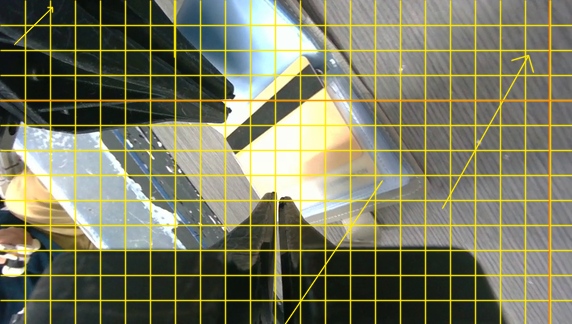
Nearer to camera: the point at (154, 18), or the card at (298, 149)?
point at (154, 18)

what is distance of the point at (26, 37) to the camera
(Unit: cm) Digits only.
7.5

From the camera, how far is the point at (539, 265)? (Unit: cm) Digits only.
13.4

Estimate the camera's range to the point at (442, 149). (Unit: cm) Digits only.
13.2

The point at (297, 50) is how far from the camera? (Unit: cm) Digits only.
13.5

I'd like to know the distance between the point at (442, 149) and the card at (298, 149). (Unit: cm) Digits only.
7.0

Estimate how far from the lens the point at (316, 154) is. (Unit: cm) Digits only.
15.2

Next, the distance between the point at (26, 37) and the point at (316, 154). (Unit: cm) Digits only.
11.7

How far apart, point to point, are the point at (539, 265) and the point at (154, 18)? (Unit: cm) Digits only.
19.9

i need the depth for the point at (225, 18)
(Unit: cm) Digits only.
14.3

